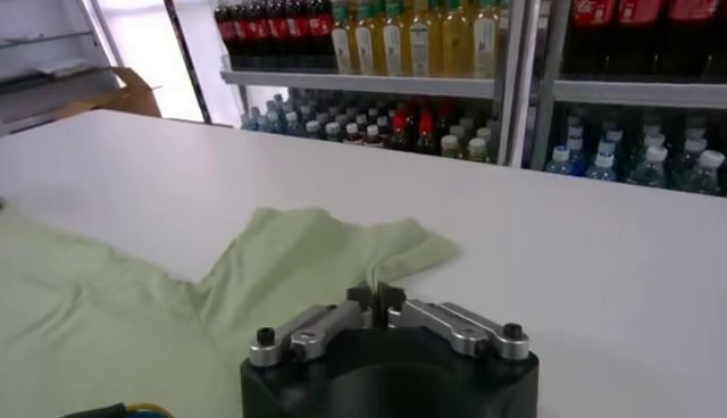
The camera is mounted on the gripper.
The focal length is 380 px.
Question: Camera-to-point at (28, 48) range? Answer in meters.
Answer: Approximately 2.44 meters.

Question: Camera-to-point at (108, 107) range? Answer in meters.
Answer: Approximately 2.41 meters.

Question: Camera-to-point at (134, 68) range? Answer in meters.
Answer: Approximately 2.63 meters.

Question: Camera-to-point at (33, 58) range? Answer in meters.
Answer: Approximately 2.47 meters.

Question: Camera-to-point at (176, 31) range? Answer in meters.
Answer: Approximately 1.10 meters.

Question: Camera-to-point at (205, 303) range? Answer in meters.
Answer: Approximately 0.24 meters.

